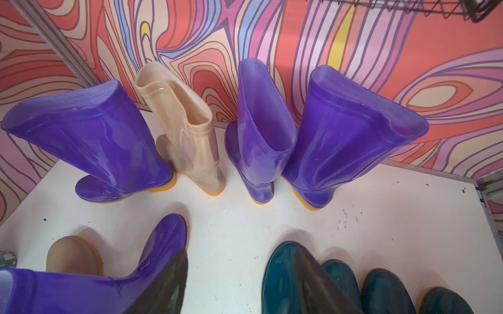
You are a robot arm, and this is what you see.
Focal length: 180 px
Going from the top of the image toward the bottom, which do you get to later: the dark teal rain boot at x=385, y=295 or the purple boot at x=355, y=127?
a. the purple boot b. the dark teal rain boot
b. the dark teal rain boot
Which is safer from a crop that removes the bottom part of the photo, the purple boot at x=355, y=127 or the dark teal rain boot at x=385, y=295?
a. the purple boot b. the dark teal rain boot
a. the purple boot
